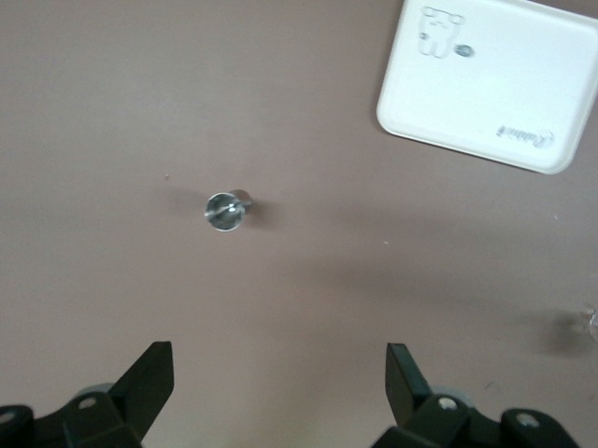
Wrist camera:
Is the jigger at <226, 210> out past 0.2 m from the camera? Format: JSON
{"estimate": true}
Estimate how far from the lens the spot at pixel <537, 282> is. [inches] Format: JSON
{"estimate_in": 23.5}
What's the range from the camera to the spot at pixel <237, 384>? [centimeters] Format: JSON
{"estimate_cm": 62.1}
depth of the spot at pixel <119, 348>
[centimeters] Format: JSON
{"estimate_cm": 60.5}
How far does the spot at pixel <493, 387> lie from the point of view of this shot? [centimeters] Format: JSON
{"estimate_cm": 63.2}
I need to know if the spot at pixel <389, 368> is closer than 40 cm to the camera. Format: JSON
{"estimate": true}
